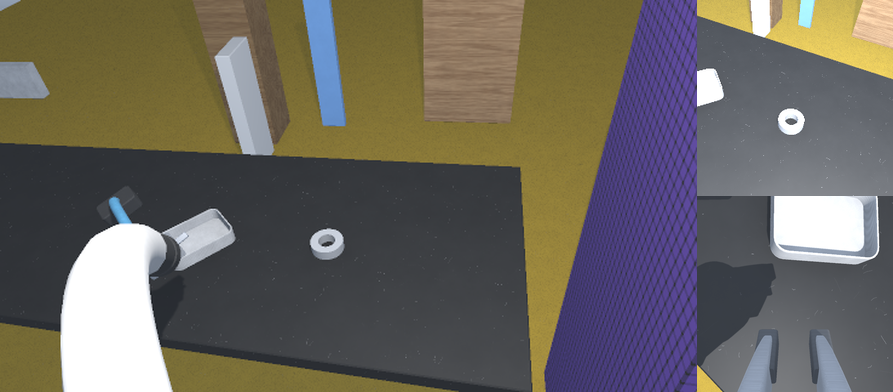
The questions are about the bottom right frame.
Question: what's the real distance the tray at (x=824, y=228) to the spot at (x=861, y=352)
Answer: 0.17 metres.

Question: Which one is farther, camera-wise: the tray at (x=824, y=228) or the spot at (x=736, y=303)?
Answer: The tray at (x=824, y=228).

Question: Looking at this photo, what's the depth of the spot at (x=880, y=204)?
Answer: 0.27 metres.

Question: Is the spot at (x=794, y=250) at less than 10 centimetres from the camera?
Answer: No.

